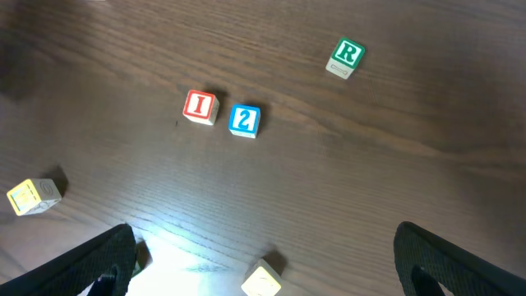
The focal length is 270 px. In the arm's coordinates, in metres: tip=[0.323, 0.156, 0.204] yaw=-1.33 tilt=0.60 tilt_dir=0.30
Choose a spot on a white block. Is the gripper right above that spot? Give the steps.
White block: at (201, 105)
Going straight down, the gripper lands at: (268, 209)
Offset right in the image ≈ -0.073 m
Offset up in the image ≈ 0.114 m
Image right, in the arm's axes = (cos(yaw), sin(yaw)) = (cos(-1.33), sin(-1.33)) = (0.238, -0.971)
Image up, in the arm's axes = (-sin(yaw), cos(yaw)) = (0.971, 0.238)
Move = offset right × image right + offset up × image up = -0.073 × (0.238, -0.971) + 0.114 × (0.971, 0.238) = (0.093, 0.098) m
New position = tip + move = (0.323, 0.156) + (0.093, 0.098) = (0.416, 0.254) m
Distance to move = √(0.093² + 0.098²) = 0.135 m
Lined up (within 0.02 m)? 0.135 ≥ 0.02, so no
